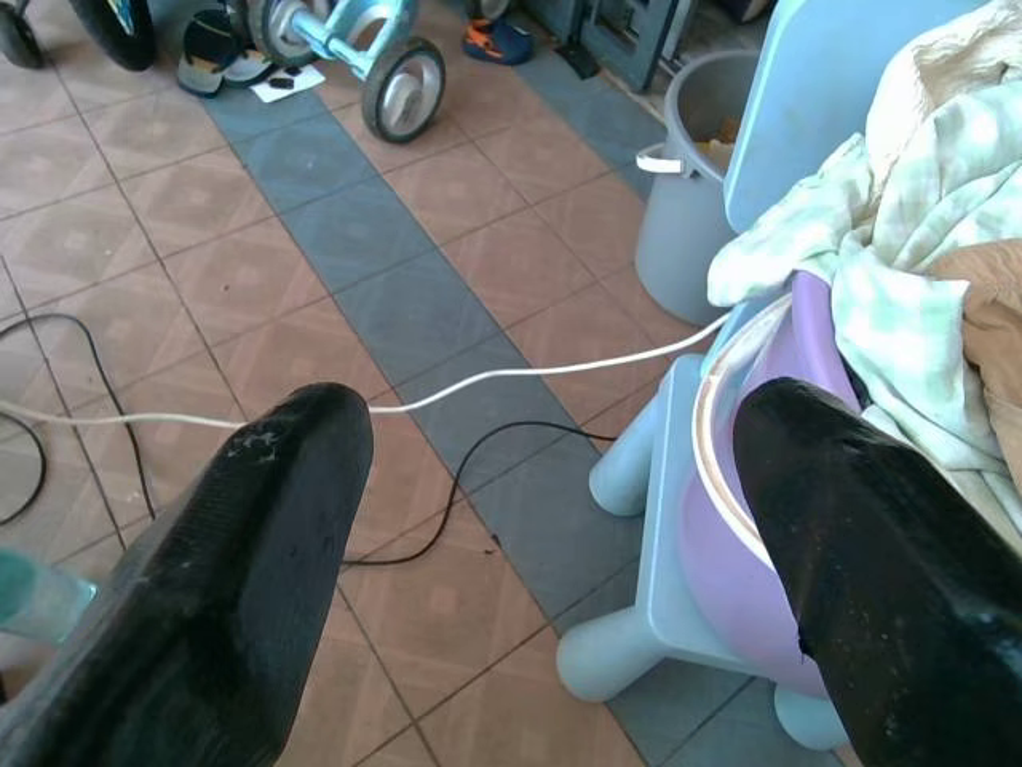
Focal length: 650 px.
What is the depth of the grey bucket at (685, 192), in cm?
93.3
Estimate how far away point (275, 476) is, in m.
0.067
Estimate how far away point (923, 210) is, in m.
0.323
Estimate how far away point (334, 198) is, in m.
1.091
